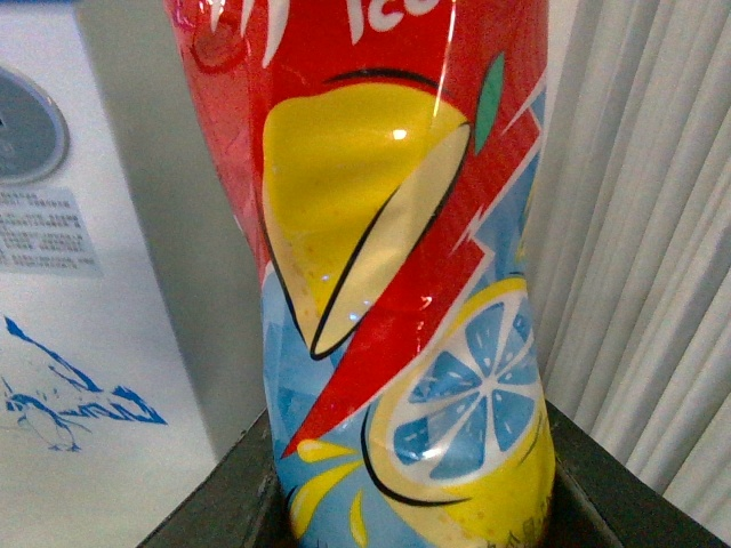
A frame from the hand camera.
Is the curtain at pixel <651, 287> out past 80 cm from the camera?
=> nope
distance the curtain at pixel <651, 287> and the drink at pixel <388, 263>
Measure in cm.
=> approximately 47.9 cm
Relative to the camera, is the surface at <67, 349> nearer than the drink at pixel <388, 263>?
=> nope
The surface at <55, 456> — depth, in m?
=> approximately 0.454 m
